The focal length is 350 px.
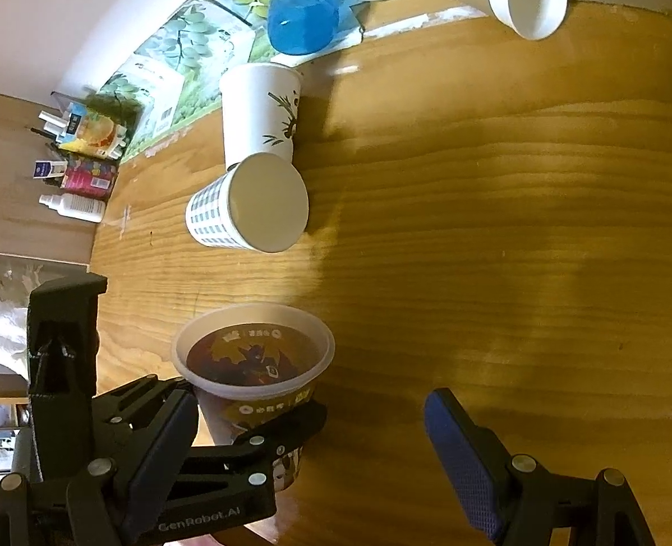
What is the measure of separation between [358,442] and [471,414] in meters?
0.081

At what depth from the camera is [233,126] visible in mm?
249

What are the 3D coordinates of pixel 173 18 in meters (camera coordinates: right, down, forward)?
(-0.190, -0.320, 0.308)

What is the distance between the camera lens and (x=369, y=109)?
250mm

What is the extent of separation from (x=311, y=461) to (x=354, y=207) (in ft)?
0.627

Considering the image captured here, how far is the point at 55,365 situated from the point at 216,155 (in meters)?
0.313

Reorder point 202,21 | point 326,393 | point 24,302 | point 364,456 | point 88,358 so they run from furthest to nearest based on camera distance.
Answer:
point 24,302
point 202,21
point 326,393
point 364,456
point 88,358

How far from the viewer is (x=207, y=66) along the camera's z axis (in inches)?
15.95

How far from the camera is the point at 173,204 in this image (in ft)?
1.265

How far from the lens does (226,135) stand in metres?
0.258

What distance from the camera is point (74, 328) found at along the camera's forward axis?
91mm

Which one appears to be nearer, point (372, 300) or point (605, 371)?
point (605, 371)

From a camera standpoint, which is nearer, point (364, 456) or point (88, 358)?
point (88, 358)

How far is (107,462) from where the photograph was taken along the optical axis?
0.065 meters

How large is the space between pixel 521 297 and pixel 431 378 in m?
0.072

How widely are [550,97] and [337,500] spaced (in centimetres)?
31.9

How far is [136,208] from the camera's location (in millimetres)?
454

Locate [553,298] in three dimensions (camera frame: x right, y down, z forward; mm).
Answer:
(122, 12, 167)

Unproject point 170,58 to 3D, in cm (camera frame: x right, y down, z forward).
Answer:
(-23.0, -31.8, 39.2)

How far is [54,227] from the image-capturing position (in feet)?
1.596

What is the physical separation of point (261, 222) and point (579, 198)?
204mm

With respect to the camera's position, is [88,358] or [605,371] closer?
[88,358]

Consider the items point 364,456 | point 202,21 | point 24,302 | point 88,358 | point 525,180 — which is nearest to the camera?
point 88,358
